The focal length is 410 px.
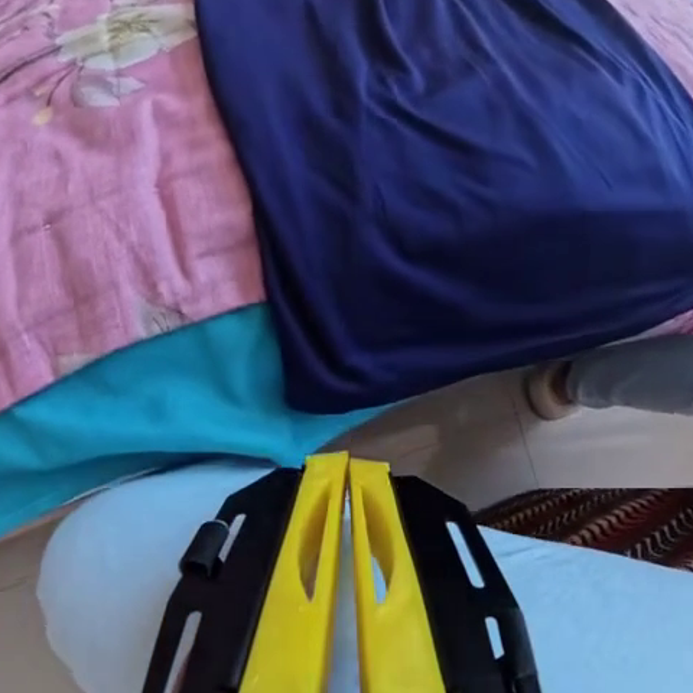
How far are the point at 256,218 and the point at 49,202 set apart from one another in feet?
0.382

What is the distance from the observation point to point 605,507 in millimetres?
455

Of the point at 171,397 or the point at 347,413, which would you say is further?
the point at 347,413

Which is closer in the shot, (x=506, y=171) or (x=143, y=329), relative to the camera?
(x=143, y=329)

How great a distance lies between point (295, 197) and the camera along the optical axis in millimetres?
205

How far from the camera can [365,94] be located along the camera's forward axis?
8.60 inches

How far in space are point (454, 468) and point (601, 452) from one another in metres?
0.389

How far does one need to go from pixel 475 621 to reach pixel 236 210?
202 mm

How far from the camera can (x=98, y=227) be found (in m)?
0.186

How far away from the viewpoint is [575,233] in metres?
0.241

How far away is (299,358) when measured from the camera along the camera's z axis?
21.6 centimetres

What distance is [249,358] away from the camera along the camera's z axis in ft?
0.703

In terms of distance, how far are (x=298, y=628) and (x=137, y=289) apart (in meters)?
0.175

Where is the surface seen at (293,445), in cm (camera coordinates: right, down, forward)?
(-3.2, 5.9, 23.8)

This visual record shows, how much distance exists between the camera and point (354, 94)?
0.216 metres

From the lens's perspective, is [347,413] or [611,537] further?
[611,537]

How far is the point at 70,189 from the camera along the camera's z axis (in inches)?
7.45

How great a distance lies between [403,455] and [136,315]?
2.118 ft

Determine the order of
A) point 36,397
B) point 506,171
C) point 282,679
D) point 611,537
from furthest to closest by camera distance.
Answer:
point 611,537, point 506,171, point 36,397, point 282,679

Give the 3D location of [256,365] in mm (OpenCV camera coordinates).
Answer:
(-48, 9, 217)

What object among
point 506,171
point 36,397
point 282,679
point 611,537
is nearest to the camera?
point 282,679

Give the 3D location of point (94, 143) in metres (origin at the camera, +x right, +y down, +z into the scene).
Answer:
(-0.141, -0.125, 0.199)

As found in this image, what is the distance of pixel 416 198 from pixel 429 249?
1.11 inches
